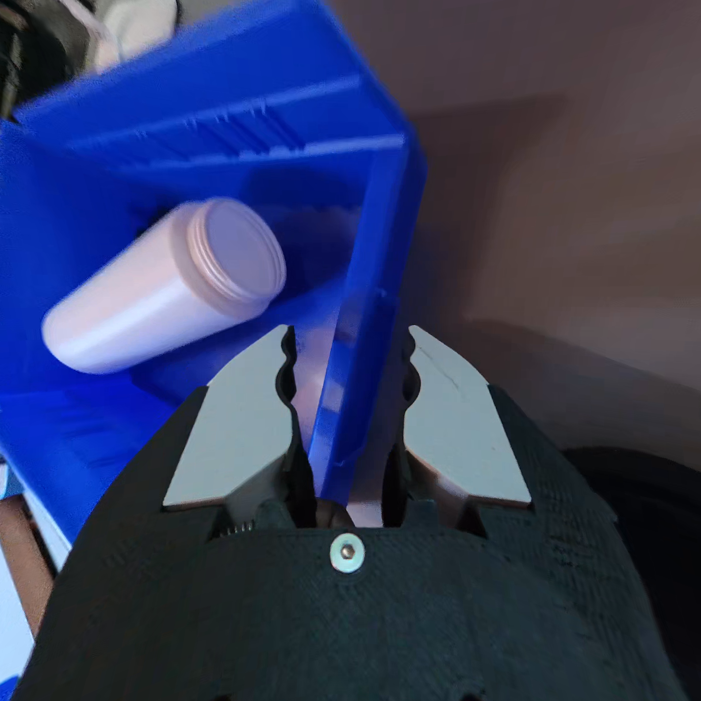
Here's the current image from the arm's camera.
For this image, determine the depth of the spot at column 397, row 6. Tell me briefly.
Close to 17.2 cm.
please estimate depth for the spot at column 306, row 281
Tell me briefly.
20.0 cm from the camera.
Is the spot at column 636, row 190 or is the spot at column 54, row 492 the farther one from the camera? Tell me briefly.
The spot at column 54, row 492 is deeper.
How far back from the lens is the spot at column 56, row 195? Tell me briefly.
23.2 cm from the camera.
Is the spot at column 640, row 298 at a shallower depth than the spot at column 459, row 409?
no
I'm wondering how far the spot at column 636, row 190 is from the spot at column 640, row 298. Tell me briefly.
roughly 4.4 cm
